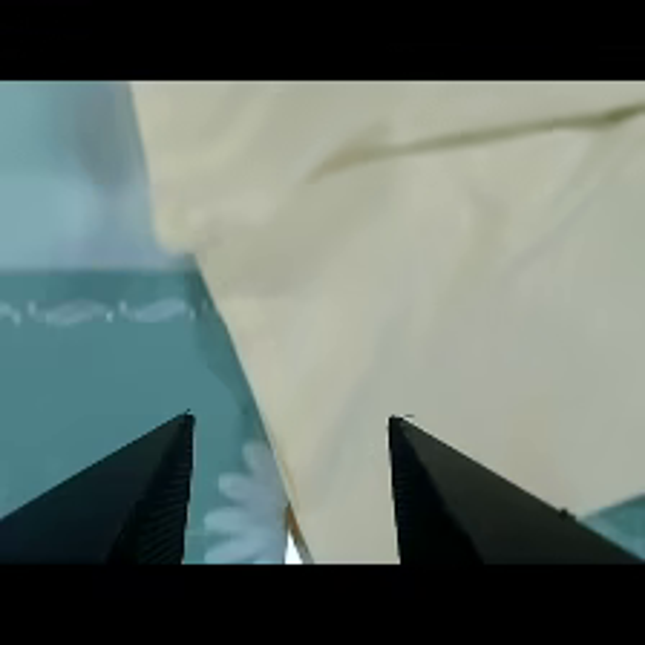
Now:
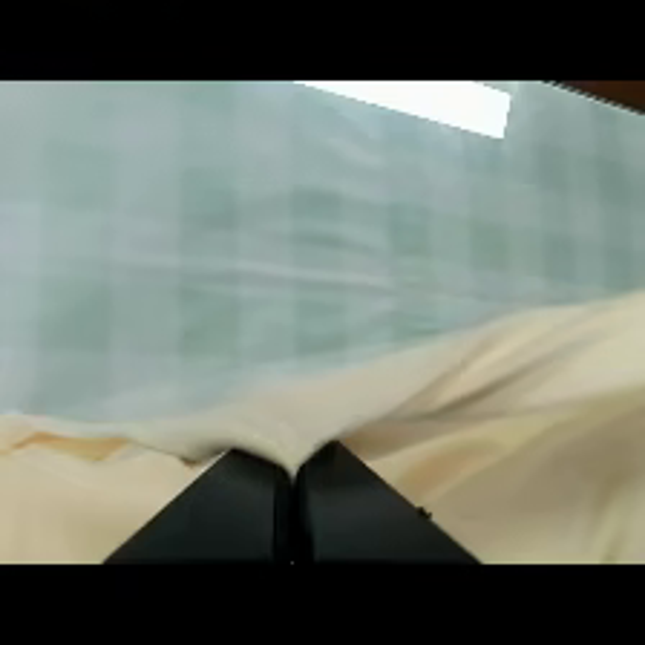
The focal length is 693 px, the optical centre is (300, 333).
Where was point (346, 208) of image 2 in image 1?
out of view
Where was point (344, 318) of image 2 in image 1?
out of view
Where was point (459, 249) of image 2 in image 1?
out of view
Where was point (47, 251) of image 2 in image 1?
out of view
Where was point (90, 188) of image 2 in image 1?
out of view
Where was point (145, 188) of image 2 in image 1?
out of view
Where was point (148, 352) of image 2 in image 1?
out of view
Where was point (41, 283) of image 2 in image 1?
out of view
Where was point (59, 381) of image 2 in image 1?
out of view
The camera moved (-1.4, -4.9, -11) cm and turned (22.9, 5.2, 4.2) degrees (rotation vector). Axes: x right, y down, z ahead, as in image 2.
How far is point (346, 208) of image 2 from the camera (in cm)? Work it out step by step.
In image 1: out of view, so can't triangulate
Depth by eye ≈ 46.2 cm
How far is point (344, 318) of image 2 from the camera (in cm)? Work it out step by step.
In image 1: out of view, so can't triangulate
Depth by eye ≈ 44.7 cm
